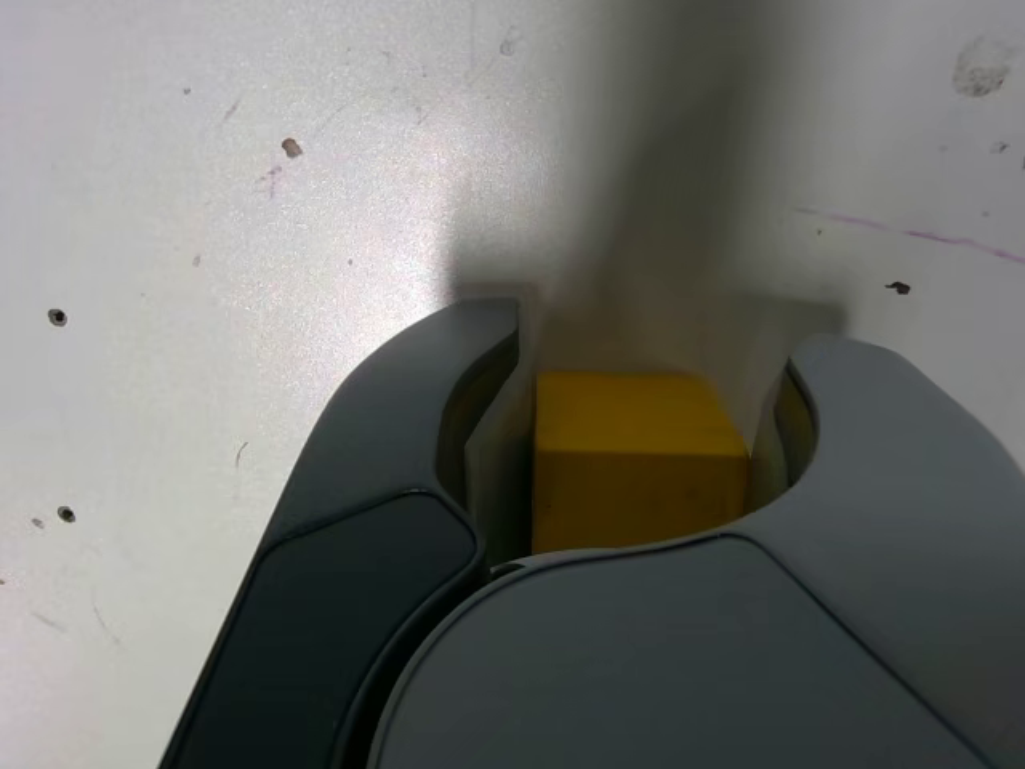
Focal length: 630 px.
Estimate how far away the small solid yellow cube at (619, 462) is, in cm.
11.5
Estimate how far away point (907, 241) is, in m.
0.135
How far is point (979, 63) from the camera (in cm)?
12.2
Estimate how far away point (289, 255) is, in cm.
14.3
